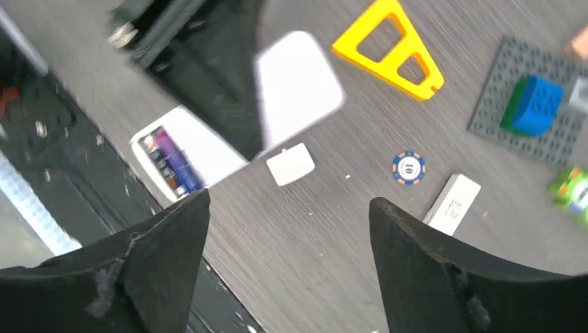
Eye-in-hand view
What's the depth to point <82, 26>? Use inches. 16.0 inches
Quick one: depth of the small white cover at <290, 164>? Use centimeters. 40.5 centimeters
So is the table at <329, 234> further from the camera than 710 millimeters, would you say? Nope
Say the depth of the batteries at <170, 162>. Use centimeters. 22.2 centimeters
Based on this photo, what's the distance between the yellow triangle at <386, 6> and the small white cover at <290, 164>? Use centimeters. 21.8 centimeters
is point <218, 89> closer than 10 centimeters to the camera Nope
